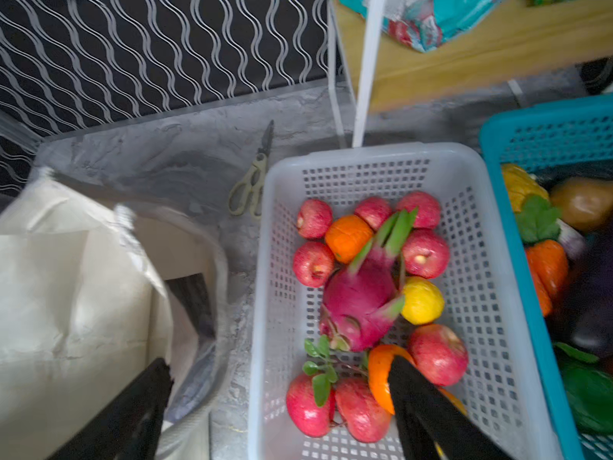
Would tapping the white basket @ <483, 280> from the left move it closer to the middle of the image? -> no
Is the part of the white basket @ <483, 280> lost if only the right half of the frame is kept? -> no
